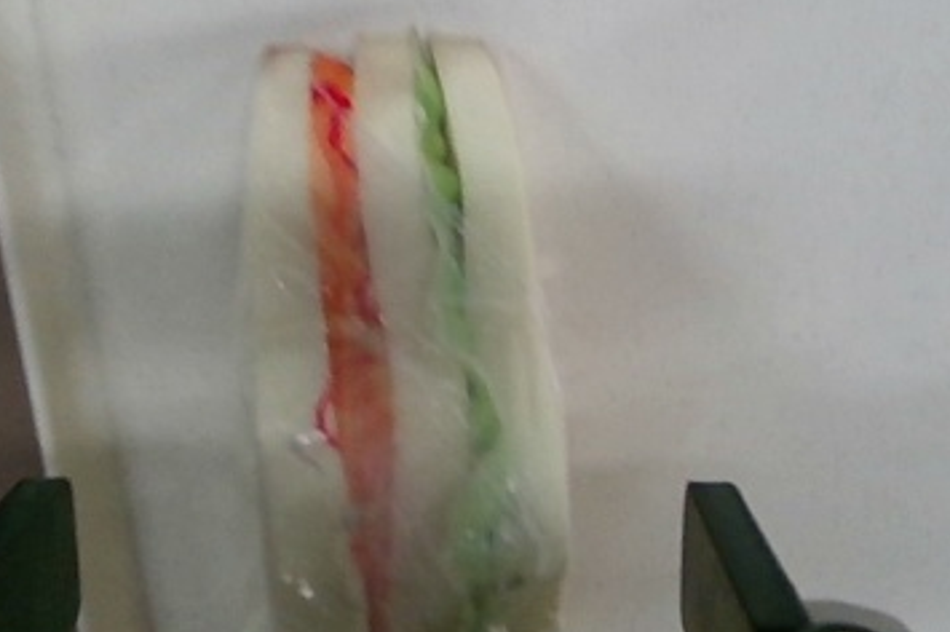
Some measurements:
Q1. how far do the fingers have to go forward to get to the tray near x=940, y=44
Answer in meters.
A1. 0.051

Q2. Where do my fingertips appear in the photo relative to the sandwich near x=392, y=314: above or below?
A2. below

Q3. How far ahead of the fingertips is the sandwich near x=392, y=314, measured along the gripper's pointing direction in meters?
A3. 0.007

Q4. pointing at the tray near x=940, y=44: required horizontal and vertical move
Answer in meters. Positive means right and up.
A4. 0.106, 0.068

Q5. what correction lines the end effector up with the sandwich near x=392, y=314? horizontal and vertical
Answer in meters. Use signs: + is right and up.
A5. 0.001, 0.028

